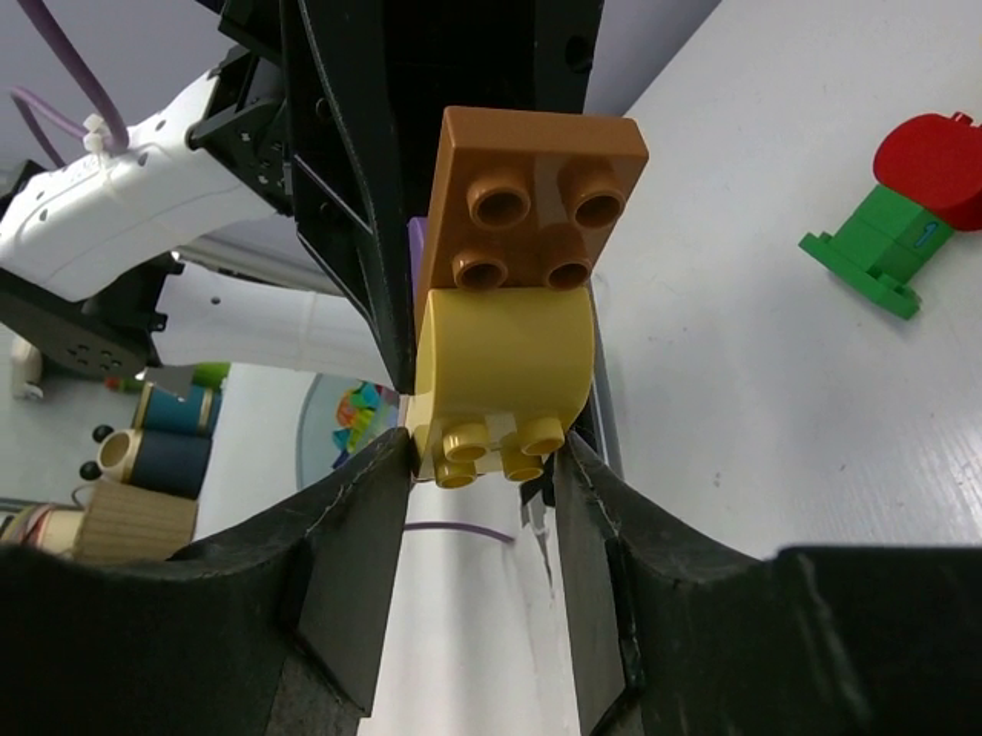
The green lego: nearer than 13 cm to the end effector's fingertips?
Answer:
No.
